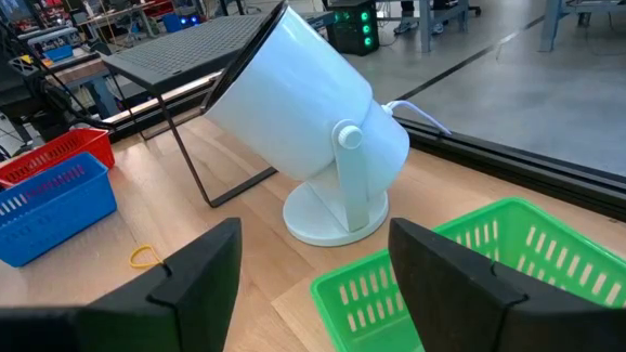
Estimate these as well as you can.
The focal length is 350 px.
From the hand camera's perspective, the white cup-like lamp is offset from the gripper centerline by 13 mm up.
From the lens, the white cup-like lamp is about 240 mm away.
